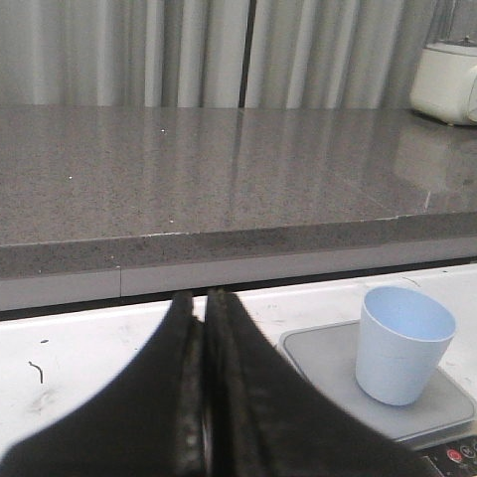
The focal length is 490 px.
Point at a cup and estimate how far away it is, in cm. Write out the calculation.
Location: (385, 360)
Opposite edges: (367, 393), (421, 293)
Span in the image = sqrt((421 - 367)^2 + (393 - 293)^2) = 114 px
Real span ≈ 10.1 cm
Distance from the camera = focal length * real span / span in the image = 490 * 10.1 / 114 = 43.4 cm
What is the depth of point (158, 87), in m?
1.142
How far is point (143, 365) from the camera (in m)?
0.086
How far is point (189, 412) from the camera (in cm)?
7.2
